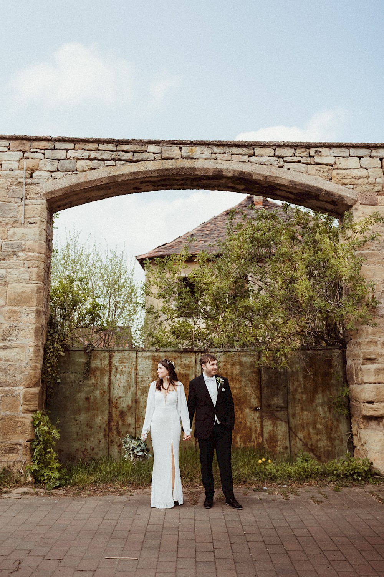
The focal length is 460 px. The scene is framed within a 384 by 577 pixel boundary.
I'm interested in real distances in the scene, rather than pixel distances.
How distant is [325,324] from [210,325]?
1.83 m

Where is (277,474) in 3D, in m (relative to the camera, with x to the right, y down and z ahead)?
(1.15, 2.50, 6.20)

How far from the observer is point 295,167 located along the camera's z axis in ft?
22.6

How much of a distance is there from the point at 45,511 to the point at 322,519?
298cm

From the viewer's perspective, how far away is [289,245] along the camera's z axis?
679cm

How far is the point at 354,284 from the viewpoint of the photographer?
6410 mm

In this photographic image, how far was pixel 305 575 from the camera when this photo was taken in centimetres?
356

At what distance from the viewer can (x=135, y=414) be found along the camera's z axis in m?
6.82

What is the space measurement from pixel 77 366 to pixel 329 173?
4.75 m

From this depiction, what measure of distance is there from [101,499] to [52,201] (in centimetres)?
414

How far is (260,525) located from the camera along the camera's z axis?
15.2ft

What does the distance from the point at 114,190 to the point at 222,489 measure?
4.56 meters

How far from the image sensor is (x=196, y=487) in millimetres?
5980

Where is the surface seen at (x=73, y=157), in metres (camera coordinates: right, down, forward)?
(-1.73, -1.92, 6.73)

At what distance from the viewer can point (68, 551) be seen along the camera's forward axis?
13.0 ft

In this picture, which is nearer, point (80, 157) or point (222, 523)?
point (222, 523)

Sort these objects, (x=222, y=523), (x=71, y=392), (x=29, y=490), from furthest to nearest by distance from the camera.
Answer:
(x=71, y=392) → (x=29, y=490) → (x=222, y=523)

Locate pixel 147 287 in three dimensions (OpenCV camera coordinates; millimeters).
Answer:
(-814, -21, 8383)

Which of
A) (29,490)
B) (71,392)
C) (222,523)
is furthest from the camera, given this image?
(71,392)

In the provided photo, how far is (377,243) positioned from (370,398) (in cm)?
220

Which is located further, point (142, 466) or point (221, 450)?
point (142, 466)

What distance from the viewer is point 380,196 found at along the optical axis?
6.85 meters

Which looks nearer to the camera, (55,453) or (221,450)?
(221,450)
